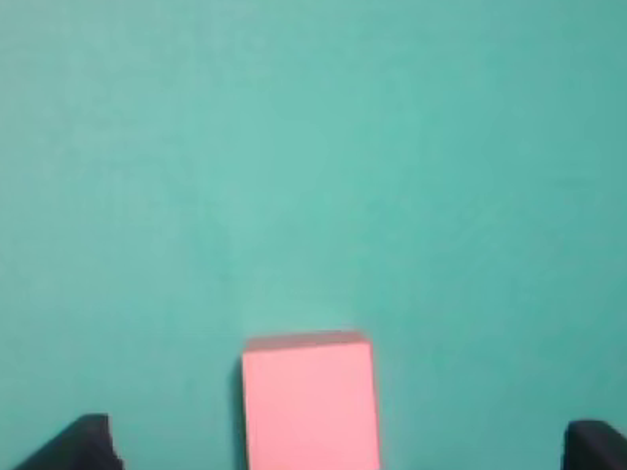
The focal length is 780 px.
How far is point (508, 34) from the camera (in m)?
0.208
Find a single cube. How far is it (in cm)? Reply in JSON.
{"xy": [311, 412], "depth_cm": 17.3}
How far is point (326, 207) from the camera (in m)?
0.203
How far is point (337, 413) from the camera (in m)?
0.173
